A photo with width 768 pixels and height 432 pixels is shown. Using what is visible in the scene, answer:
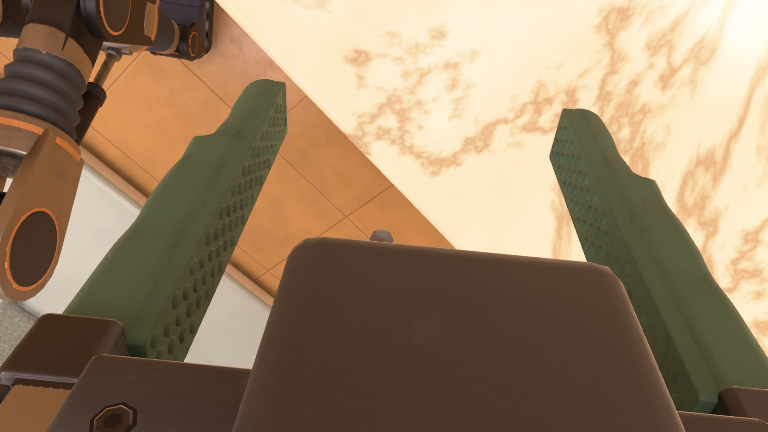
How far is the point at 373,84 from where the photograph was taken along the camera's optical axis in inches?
12.95

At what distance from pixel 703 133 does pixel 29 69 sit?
28.98 inches

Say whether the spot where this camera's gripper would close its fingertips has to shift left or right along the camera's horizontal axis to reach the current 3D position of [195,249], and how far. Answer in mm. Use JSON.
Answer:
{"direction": "left", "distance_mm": 45}

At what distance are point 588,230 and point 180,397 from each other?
99mm

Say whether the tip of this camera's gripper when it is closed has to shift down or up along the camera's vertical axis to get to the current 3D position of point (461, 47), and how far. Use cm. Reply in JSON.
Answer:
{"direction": "up", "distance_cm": 6.7}

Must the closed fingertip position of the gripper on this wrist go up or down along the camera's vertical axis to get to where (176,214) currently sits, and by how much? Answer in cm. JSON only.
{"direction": "down", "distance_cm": 2.9}

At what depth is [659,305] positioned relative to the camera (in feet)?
0.310

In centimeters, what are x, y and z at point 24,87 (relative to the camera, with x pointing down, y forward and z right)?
(-15.8, 67.3, -44.1)

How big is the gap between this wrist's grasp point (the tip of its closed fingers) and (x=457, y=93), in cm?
17.2

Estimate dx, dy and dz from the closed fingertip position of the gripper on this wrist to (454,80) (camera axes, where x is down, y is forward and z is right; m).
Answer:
(-0.051, 0.158, 0.031)

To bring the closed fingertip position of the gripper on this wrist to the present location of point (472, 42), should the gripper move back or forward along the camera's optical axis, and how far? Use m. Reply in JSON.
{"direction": "forward", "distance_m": 0.145}

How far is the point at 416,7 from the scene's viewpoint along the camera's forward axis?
0.989 feet

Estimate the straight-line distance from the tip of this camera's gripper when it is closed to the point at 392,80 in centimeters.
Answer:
16.9

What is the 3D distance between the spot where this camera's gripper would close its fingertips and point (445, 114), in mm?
177

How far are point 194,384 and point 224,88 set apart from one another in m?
1.335

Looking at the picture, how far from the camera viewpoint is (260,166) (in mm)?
138

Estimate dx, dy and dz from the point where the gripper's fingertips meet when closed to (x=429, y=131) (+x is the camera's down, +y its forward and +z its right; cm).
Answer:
(-2.4, 17.9, 1.7)

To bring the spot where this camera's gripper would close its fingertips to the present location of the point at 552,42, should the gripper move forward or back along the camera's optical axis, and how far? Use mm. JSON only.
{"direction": "forward", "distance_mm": 142}

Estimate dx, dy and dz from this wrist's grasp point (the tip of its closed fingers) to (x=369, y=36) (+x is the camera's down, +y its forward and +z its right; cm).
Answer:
(-7.3, 14.7, -1.9)

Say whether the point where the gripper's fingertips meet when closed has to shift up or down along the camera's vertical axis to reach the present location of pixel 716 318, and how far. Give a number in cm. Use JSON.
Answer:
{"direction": "down", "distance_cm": 4.6}
